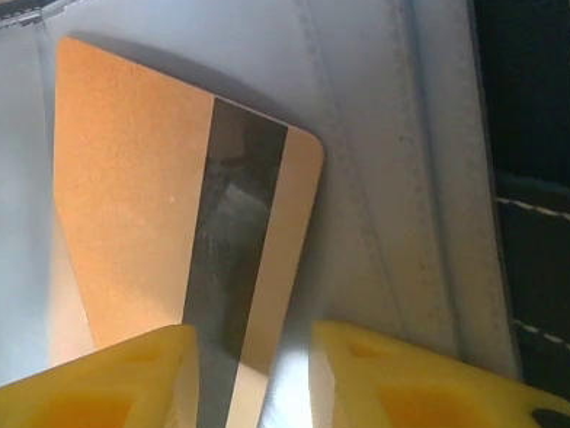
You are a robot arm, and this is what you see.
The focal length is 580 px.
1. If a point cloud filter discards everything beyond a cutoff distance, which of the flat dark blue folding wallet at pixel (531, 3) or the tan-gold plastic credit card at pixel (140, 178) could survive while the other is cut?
The flat dark blue folding wallet
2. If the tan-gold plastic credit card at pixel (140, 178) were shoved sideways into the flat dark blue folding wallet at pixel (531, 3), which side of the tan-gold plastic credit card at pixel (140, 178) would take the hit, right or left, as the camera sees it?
Right
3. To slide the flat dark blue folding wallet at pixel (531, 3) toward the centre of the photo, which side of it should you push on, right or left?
Right
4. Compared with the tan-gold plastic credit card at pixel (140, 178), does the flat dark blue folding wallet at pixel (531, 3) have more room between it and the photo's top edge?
No
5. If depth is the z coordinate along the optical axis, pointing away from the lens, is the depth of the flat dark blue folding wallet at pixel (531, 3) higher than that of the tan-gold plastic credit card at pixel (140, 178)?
No
